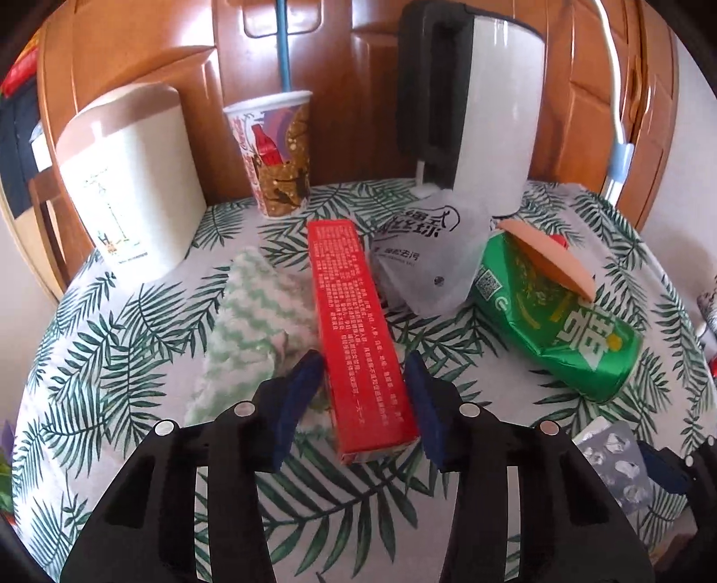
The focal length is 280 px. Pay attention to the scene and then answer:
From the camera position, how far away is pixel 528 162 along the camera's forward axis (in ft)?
0.802

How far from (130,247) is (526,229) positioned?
1.052ft

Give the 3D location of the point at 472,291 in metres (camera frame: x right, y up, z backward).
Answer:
(0.073, 0.001, -0.160)

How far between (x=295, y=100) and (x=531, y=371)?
0.283m

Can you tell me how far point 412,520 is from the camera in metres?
0.096

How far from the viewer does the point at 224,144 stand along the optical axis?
273 millimetres

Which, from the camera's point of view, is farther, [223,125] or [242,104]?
[223,125]

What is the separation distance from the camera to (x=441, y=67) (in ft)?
0.595

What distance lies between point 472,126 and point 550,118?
282mm

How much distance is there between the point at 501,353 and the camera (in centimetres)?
16.0

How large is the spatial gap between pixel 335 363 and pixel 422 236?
0.317 ft

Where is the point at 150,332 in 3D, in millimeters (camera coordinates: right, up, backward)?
(-168, -33, -178)

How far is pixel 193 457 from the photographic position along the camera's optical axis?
61mm

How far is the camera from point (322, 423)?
0.124m

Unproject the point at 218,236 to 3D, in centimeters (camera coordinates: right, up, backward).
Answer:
(-14.8, 6.1, -26.6)

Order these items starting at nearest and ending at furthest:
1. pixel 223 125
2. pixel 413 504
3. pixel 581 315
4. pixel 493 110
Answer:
pixel 413 504
pixel 581 315
pixel 493 110
pixel 223 125

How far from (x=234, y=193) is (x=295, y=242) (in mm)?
150

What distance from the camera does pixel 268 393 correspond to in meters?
0.085

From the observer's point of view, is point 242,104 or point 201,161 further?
point 201,161

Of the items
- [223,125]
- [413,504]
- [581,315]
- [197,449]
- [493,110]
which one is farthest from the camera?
[223,125]

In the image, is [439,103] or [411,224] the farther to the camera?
[439,103]

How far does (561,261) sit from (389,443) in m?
0.147

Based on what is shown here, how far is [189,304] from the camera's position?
0.653 feet
